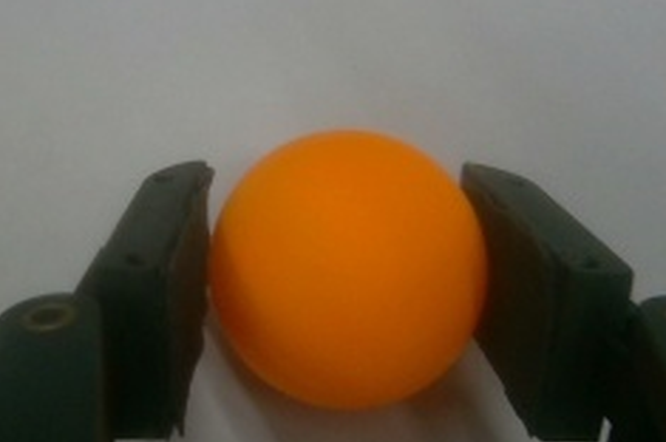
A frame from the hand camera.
Q1. Please report the distance between the lens and the orange ball. (in inches) A rough figure will do.
A1. ~3 in.

Q2. Would the orange ball go between two walls 0.66 in apart?
A2. No.

